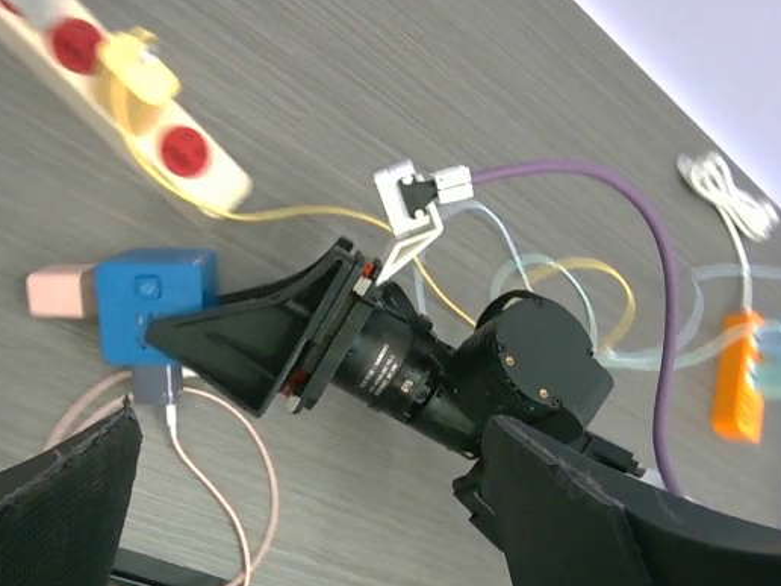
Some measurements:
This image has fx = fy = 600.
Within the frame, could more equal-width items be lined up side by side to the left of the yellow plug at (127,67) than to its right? no
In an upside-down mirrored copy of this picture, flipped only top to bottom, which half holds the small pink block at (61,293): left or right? left
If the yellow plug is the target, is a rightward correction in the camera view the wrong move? yes
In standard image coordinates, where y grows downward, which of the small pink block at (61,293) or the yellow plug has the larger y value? the small pink block
